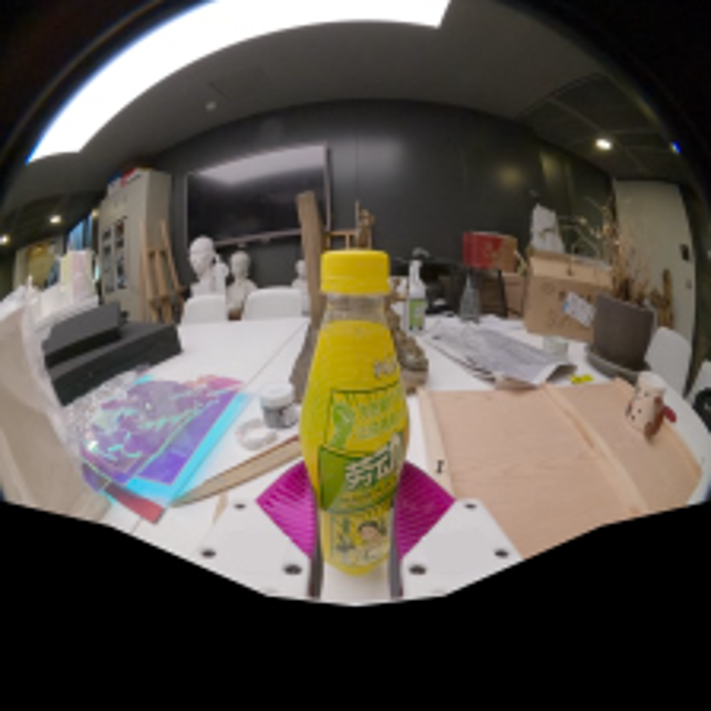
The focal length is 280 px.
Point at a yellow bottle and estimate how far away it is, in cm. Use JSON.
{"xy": [353, 414], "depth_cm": 10.5}
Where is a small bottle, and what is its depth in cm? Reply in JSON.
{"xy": [417, 306], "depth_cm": 81.6}
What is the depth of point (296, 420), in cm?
44.4
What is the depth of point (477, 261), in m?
1.930
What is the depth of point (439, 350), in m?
0.728
